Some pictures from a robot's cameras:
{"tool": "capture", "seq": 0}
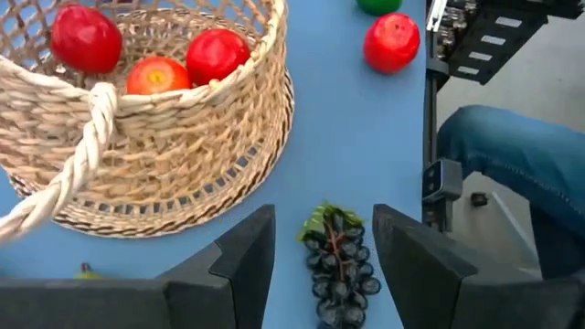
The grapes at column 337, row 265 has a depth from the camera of three hundred ten millimetres.
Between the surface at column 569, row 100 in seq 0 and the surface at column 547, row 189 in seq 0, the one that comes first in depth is the surface at column 547, row 189 in seq 0.
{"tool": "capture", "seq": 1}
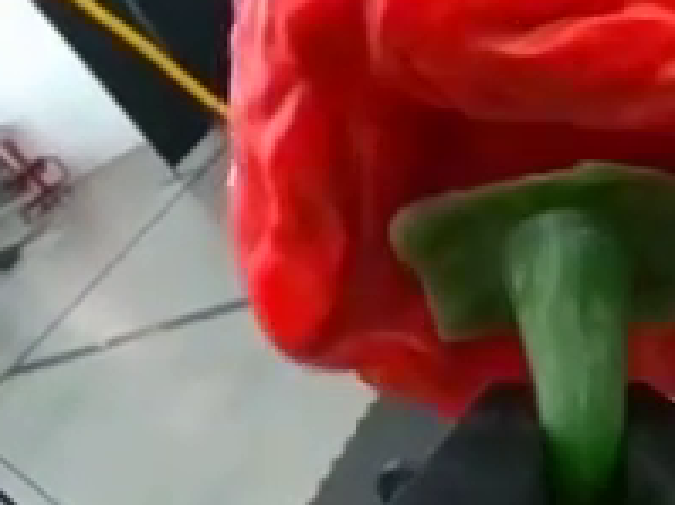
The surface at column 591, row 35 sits ninety millimetres from the camera.
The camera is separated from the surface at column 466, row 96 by ninety-four millimetres.
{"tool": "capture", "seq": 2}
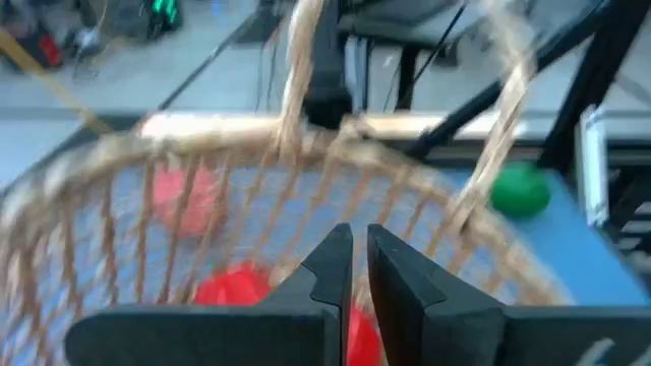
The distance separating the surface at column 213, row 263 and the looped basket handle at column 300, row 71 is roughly two hundred four millimetres.
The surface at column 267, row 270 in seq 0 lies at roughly ninety-two millimetres from the camera.
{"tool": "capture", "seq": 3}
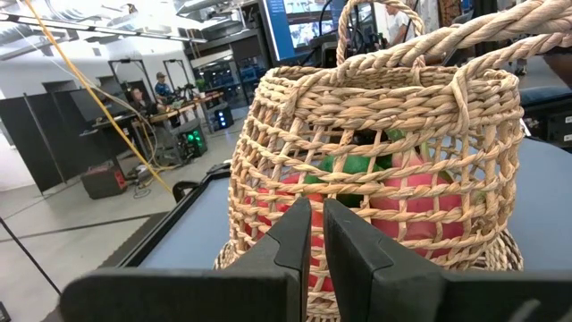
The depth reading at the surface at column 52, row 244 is two thousand nine hundred forty-three millimetres.
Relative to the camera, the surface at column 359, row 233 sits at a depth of seventy-five millimetres.
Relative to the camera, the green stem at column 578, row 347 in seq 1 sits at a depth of ninety-six millimetres.
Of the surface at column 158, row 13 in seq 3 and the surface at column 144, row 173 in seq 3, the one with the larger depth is the surface at column 158, row 13 in seq 3.
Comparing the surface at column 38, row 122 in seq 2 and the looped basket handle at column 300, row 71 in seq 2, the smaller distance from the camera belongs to the looped basket handle at column 300, row 71 in seq 2.
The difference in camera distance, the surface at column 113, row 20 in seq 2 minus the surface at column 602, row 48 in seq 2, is three thousand one hundred fifteen millimetres.
